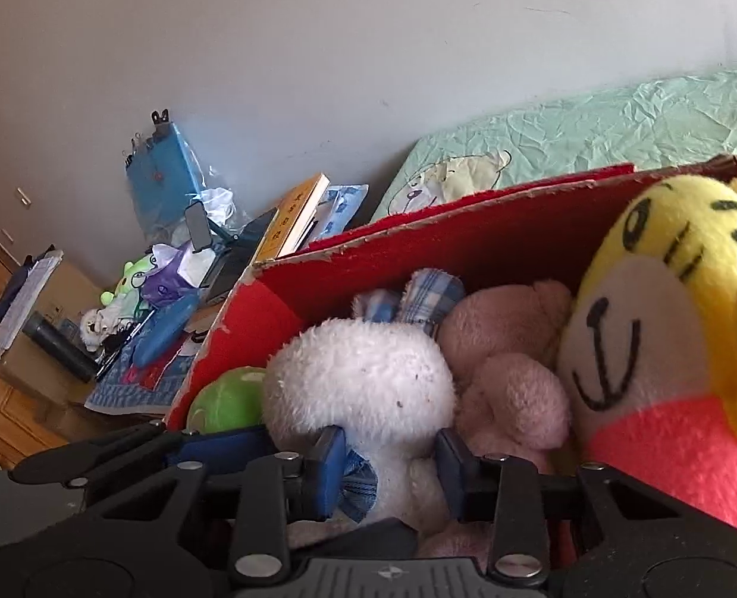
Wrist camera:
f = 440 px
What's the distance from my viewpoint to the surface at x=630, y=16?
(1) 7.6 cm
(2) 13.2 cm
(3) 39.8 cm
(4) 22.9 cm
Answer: (3)
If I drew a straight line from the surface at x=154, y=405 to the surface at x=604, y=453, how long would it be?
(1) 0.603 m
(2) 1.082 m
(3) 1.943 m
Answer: (1)
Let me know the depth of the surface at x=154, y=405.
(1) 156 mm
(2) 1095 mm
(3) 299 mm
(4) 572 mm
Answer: (4)
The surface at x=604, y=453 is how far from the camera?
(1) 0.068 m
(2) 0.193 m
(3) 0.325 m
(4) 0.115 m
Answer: (4)
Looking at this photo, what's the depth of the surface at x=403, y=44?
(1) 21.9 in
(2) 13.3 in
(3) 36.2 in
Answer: (1)
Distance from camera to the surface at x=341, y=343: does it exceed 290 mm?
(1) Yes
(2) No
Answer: (2)
